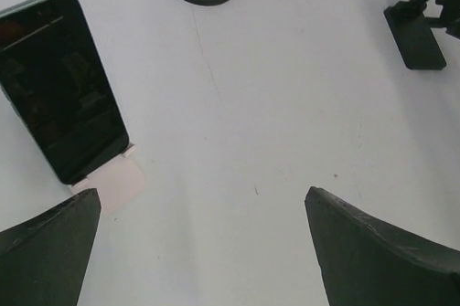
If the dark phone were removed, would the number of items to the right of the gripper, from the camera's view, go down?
No.

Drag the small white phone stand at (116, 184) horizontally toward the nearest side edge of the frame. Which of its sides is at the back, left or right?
Right.

